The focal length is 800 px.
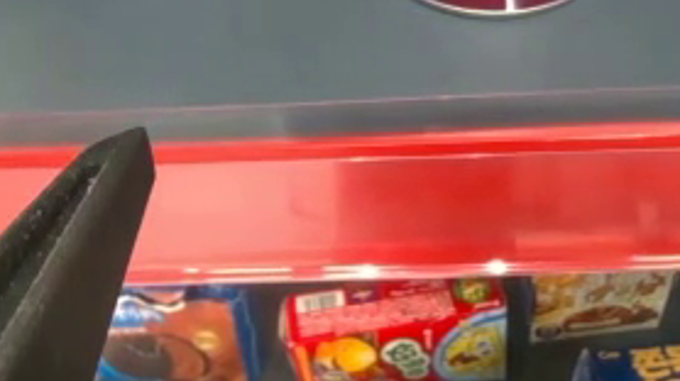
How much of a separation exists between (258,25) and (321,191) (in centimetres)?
5.4

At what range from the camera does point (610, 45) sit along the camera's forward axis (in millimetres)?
211

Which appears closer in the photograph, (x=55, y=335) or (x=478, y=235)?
(x=55, y=335)

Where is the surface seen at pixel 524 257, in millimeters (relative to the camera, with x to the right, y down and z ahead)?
(50, 18, 211)

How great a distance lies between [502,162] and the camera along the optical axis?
19.8 centimetres

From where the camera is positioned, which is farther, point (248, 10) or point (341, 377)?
point (341, 377)

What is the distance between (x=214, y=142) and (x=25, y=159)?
4.7cm

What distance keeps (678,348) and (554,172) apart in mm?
257

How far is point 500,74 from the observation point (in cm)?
20.6

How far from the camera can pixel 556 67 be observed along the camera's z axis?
0.206 metres

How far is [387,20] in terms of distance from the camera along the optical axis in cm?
22.5

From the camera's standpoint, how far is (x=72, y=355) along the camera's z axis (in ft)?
0.322

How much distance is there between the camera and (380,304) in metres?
0.513

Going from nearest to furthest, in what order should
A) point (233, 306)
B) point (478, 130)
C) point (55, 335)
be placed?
point (55, 335) < point (478, 130) < point (233, 306)

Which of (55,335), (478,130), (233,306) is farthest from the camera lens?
(233,306)

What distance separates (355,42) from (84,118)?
73mm

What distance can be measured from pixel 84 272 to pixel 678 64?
16.3cm

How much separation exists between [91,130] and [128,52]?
0.027m

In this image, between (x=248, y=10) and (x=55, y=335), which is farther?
(x=248, y=10)

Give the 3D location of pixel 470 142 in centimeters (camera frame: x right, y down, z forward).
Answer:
(3.3, -1.2, 19.7)

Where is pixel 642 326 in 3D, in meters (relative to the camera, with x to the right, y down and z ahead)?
(0.213, 0.095, 0.544)

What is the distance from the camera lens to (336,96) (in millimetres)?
205

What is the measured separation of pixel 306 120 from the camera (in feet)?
0.675
